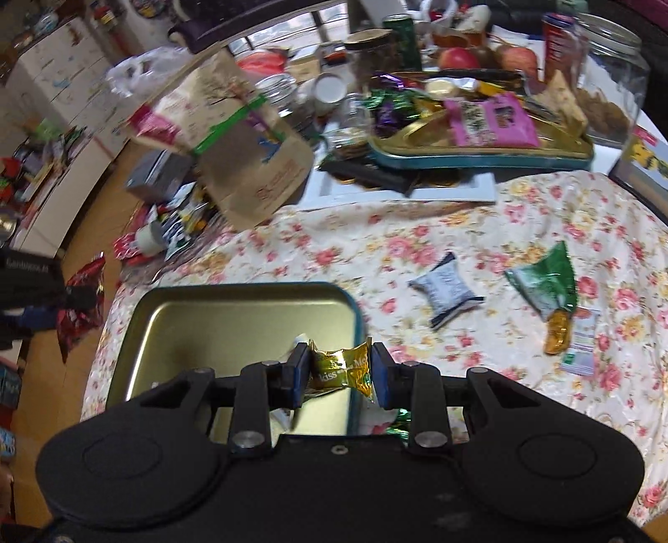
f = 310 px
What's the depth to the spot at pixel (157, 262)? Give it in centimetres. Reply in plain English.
The camera is 40.5 cm from the spot at pixel (157, 262).
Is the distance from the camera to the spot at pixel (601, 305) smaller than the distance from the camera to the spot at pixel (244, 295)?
Yes
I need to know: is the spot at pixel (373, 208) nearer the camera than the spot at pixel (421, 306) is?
No
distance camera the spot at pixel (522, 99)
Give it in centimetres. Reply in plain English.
30.6 cm, roughly.
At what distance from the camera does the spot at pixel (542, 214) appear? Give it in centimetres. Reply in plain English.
That's 28.5 cm.
